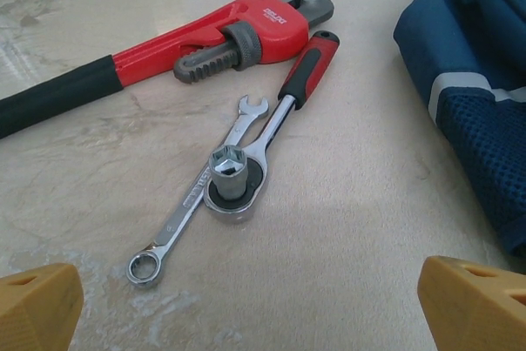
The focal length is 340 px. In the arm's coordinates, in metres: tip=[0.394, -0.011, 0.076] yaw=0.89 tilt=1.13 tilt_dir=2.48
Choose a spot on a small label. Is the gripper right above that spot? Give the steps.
Small label: at (269, 13)
Where the gripper would land: (250, 324)
Offset right in the image ≈ 0.014 m
Offset up in the image ≈ 0.189 m
Image right, in the arm's axes = (cos(yaw), sin(yaw)) = (cos(0.89), sin(0.89)) = (0.629, 0.777)
Image up, in the arm's axes = (-sin(yaw), cos(yaw)) = (-0.777, 0.629)
Move = offset right × image right + offset up × image up = 0.014 × (0.629, 0.777) + 0.189 × (-0.777, 0.629) = (-0.138, 0.130) m
Goal = tip + move = (0.394, -0.011) + (-0.138, 0.130) = (0.256, 0.119) m
Distance to move = √((-0.138)² + 0.130²) = 0.190 m
Lined up (within 0.02 m)? 0.190 ≥ 0.02, so no
